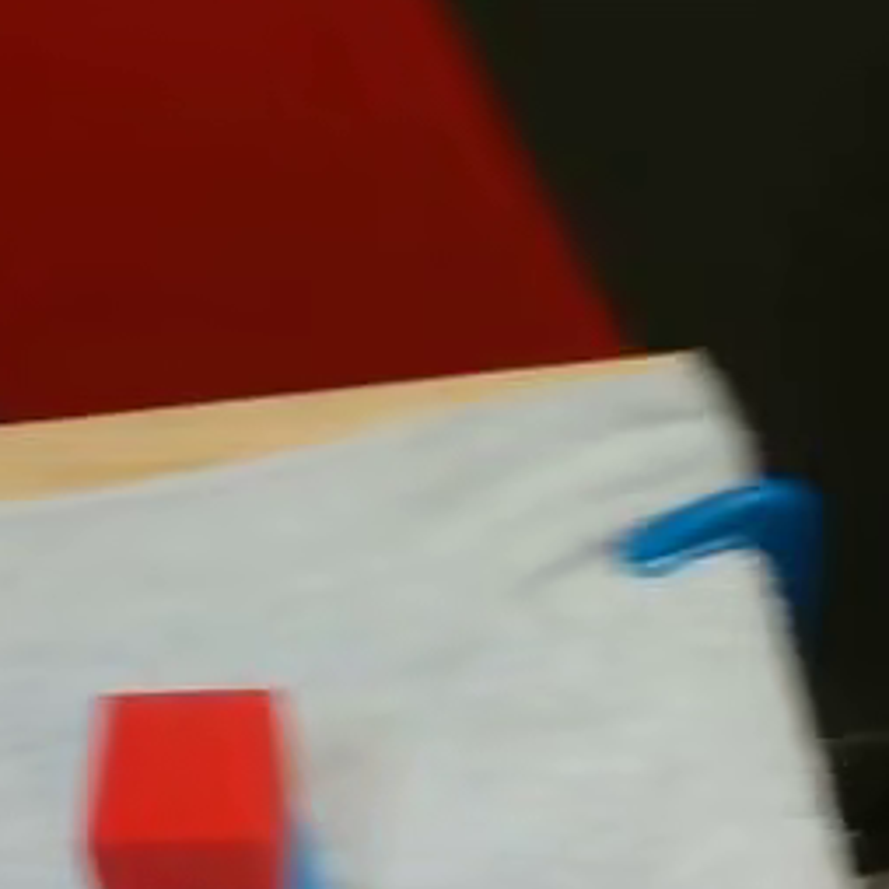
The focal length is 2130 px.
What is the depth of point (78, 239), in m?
0.972
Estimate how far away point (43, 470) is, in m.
0.626
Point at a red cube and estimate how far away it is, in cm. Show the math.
Position in the image: (190, 768)
Edges: (89, 813), (285, 813)
Size in the image = 285 - 89 = 196 px
Physical size ≈ 4.1 cm
Distance from the camera = focal length × physical size / size in the image = 2130 × 4.1 / 196 = 44.6 cm
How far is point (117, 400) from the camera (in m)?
1.055
